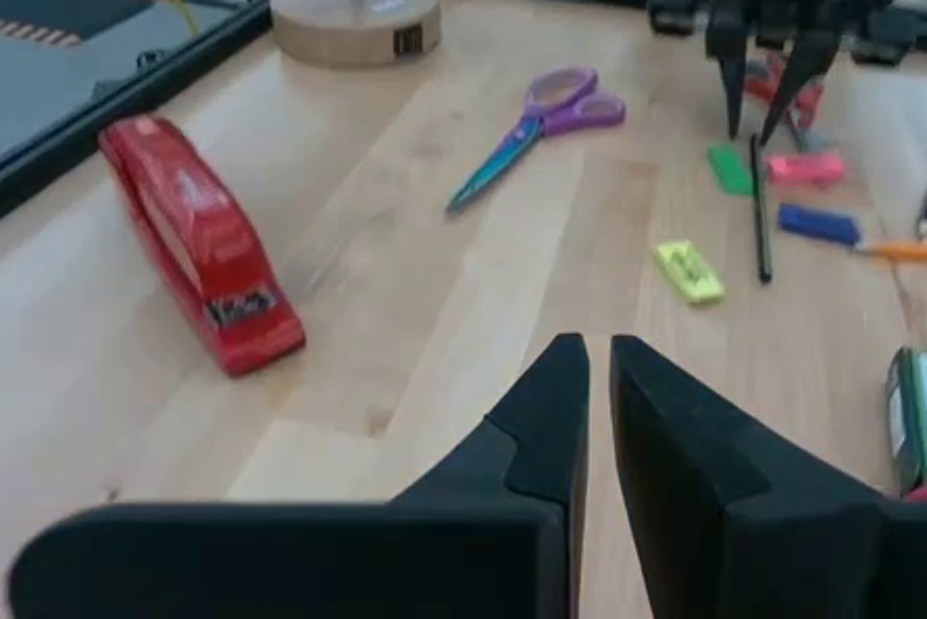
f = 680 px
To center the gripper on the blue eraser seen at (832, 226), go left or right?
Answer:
For the blue eraser seen at (832, 226), it's right.
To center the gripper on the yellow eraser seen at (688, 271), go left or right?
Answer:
For the yellow eraser seen at (688, 271), it's right.
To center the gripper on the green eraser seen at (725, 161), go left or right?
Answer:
For the green eraser seen at (725, 161), it's right.
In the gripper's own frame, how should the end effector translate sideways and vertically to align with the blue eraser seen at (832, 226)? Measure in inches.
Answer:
Aligning the claw with the blue eraser seen at (832, 226) in gripper coordinates takes 6.4 in right and 2.6 in down.
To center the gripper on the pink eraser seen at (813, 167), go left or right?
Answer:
For the pink eraser seen at (813, 167), it's right.
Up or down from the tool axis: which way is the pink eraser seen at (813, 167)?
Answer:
To aim directly at the pink eraser seen at (813, 167), the end effector must shift, in its own frame, down.
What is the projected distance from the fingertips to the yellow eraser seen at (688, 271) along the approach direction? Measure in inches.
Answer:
Looks like 9.4 in.
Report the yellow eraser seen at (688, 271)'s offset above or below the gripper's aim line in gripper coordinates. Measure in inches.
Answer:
The gripper should go 3.1 in down.
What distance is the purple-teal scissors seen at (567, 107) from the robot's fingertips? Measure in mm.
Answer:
About 404 mm.
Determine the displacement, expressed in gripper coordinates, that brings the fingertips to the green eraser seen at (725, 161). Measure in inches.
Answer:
Shift 4.5 in right, 1.7 in down and 13.8 in forward.
